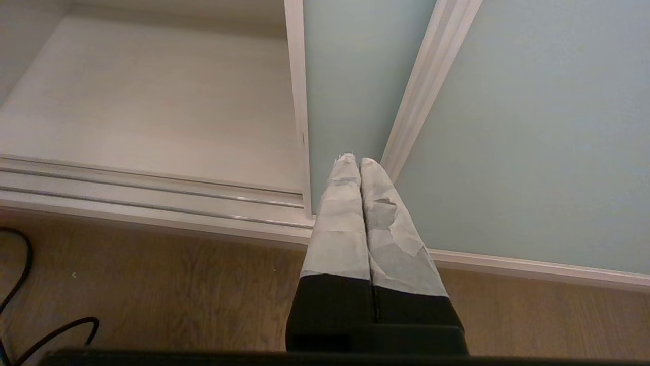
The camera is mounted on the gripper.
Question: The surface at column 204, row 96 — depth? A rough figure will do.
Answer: Around 77 cm

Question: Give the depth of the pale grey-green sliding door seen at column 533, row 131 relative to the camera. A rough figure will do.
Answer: Around 32 cm

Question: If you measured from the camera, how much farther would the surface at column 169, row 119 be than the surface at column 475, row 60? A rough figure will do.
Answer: Around 50 cm

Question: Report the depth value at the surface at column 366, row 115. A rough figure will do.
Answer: Around 34 cm

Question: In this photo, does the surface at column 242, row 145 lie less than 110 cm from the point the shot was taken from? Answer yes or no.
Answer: Yes

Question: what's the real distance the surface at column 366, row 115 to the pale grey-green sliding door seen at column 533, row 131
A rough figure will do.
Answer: Around 16 cm

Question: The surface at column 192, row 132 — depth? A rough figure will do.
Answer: Around 73 cm

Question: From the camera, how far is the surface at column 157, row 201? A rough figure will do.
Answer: Around 67 cm

